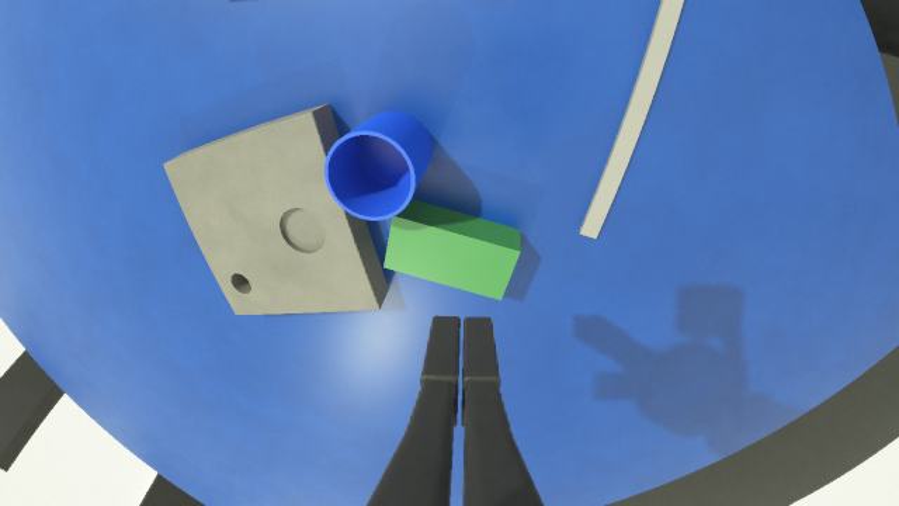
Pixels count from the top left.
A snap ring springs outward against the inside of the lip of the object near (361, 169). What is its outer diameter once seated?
around 0.039 meters
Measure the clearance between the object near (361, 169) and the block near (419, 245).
around 0.008 meters
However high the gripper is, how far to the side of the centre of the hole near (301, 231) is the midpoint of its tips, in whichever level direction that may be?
around 0.104 meters
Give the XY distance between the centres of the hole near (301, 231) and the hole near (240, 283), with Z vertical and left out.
around 0.075 meters
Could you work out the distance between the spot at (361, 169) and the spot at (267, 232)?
around 0.072 meters
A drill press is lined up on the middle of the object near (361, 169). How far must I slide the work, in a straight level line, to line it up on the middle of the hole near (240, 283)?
around 0.143 meters
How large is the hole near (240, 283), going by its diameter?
around 0.017 meters
